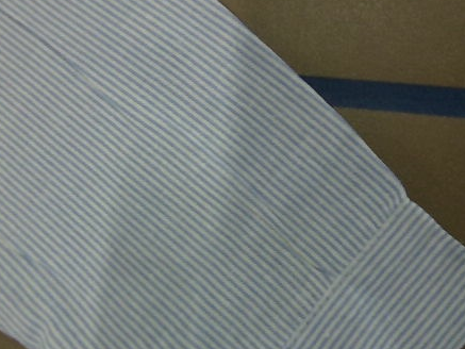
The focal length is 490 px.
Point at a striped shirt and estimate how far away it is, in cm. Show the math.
Position in the image: (144, 201)
Edges: (18, 341), (268, 49)
Span in pixels = √((268 − 18)² + (341 − 49)²) = 384 px
Actual span ≈ 13.7 cm
Depth = focal length × actual span ÷ span in pixels = 490 × 13.7 ÷ 384 = 17.5 cm
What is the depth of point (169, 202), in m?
0.174
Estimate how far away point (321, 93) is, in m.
0.171
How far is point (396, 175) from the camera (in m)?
0.167
